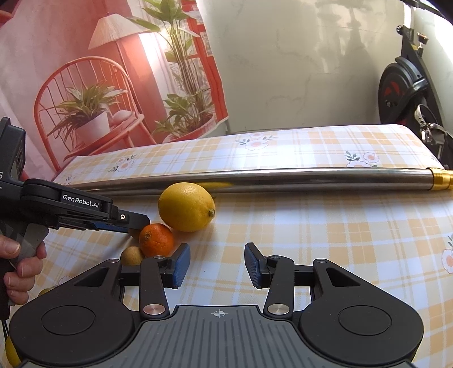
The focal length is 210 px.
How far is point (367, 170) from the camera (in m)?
0.196
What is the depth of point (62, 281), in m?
0.224
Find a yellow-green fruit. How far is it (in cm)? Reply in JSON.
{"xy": [132, 256], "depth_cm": 20.6}
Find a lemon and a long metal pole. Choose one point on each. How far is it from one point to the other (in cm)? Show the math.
Lemon: at (186, 206), depth: about 20.7 cm
Long metal pole: at (320, 178), depth: about 21.7 cm
Gap in the image plane: about 14.9 cm
Depth gap = 21.7 - 20.7 = 1.0 cm
Distance = sqrt(gap in the image plane^2 + depth gap^2) = sqrt(14.9^2 + 1.0^2) = 14.9 cm
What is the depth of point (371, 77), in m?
0.875
